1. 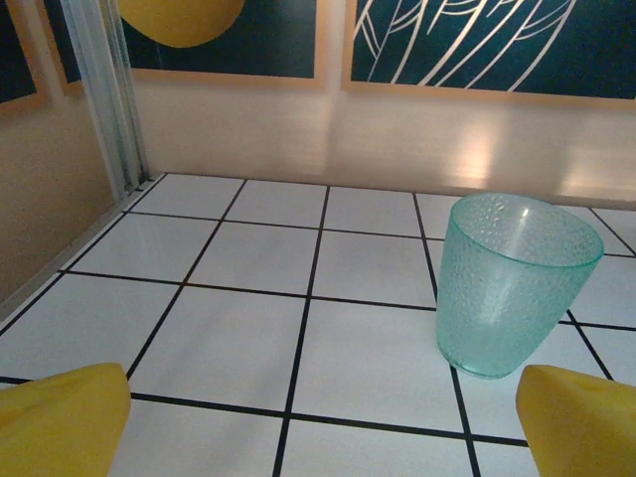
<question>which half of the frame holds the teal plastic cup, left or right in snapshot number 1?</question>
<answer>right</answer>
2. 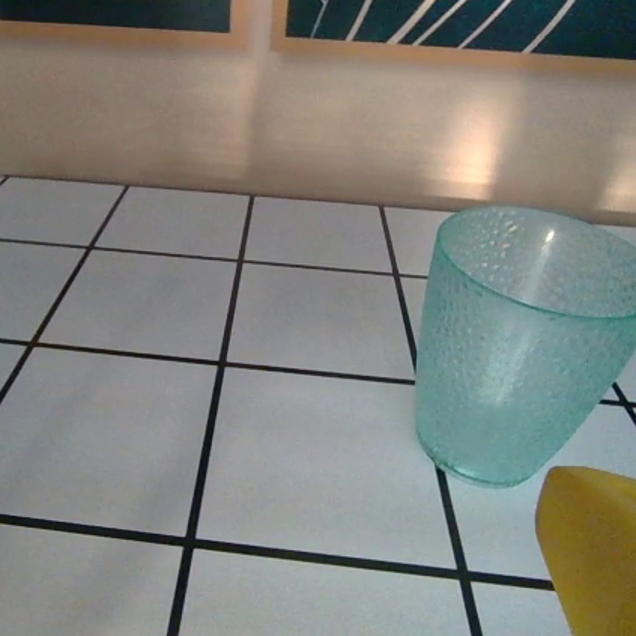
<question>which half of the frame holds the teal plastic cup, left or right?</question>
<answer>right</answer>
